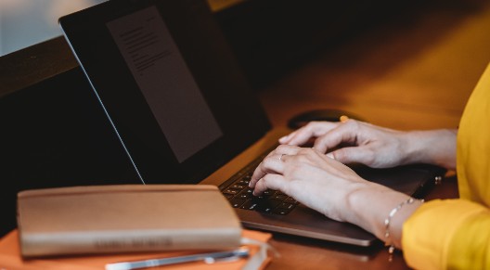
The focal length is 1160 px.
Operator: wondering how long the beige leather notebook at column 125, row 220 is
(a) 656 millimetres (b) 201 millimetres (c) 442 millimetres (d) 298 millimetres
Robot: (b)
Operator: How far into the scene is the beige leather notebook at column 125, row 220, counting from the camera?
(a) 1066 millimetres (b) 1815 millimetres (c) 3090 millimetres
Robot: (a)
